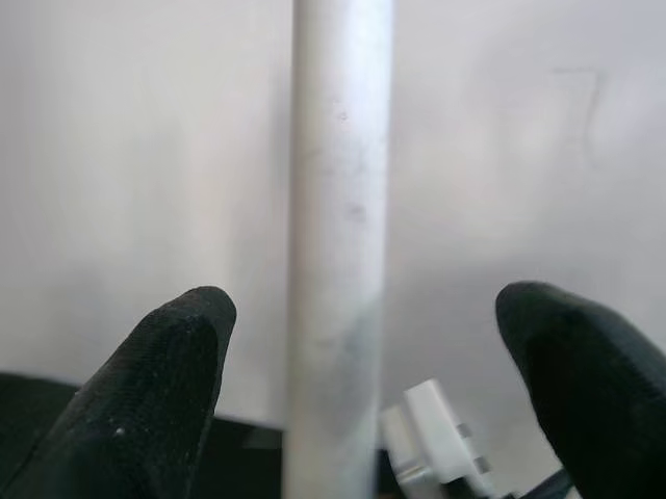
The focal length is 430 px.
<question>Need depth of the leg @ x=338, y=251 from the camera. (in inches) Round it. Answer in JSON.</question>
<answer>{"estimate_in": 3}</answer>
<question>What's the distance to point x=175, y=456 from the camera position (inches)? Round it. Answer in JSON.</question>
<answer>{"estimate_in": 3}</answer>
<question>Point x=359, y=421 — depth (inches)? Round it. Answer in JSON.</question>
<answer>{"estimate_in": 4}</answer>
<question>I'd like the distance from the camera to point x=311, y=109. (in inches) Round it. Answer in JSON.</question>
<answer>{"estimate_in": 3}</answer>
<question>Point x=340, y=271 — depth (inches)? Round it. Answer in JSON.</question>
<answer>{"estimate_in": 3}</answer>
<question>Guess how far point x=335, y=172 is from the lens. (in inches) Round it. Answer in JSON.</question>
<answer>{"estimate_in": 3}</answer>
